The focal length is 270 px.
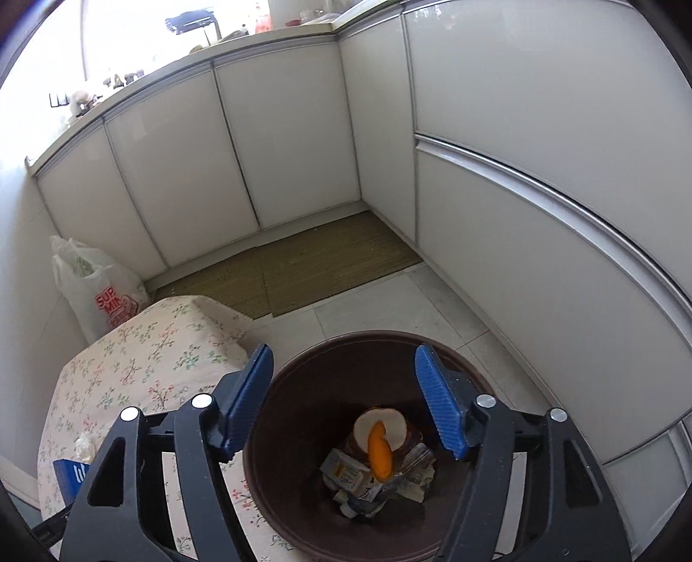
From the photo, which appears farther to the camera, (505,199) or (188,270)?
(188,270)

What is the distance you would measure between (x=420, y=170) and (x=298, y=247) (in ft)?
1.809

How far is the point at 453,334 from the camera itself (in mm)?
612

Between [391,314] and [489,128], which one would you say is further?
[391,314]

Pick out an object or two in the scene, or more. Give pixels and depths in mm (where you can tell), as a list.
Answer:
- brown trash bin (303, 380): 296 mm
- shopping bag (99, 293)
- blue box (71, 476)

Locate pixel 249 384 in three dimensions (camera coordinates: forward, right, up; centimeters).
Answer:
(8.2, -3.3, -3.5)

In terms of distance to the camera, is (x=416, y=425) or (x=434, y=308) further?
(x=434, y=308)

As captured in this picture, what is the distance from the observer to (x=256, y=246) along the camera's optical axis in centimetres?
99.8

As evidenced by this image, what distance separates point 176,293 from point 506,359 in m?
1.102

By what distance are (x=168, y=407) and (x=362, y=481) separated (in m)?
0.296

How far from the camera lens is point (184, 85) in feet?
1.737

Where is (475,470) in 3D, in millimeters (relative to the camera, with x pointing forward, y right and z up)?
(48, 32, -47)

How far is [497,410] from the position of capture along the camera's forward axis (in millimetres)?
68

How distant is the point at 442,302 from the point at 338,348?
18.76 inches

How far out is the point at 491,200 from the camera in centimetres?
40.0

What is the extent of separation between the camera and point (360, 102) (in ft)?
2.266

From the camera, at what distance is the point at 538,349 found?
38.5 cm

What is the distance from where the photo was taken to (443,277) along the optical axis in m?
0.718
